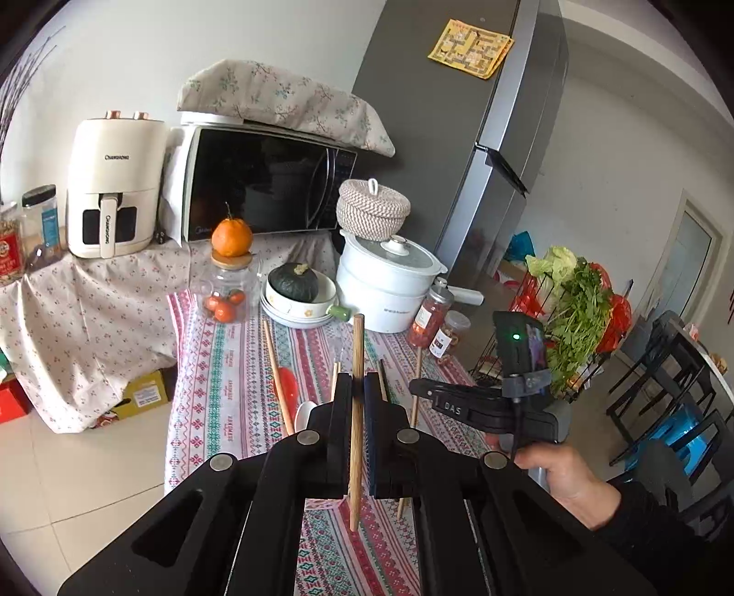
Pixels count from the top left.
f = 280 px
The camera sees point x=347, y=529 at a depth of 0.27 m.
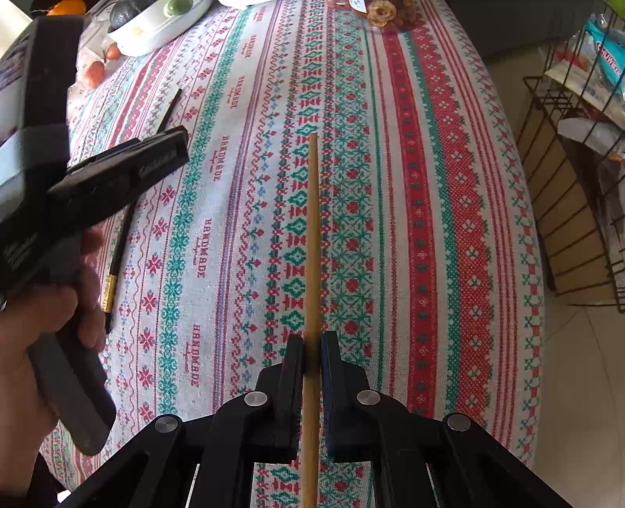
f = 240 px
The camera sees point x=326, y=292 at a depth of 0.16 m.
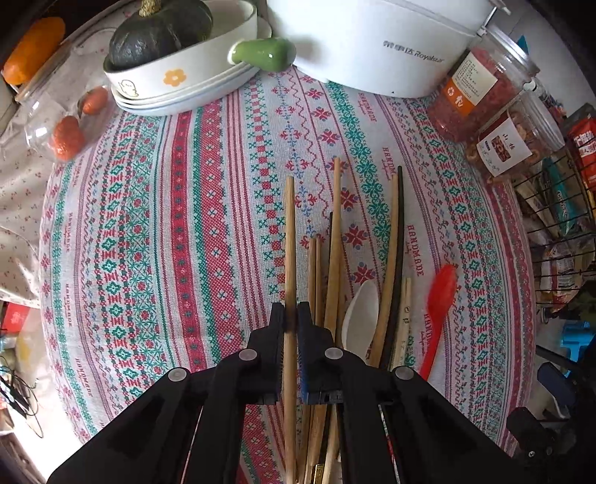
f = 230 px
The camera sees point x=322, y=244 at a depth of 0.16 m.
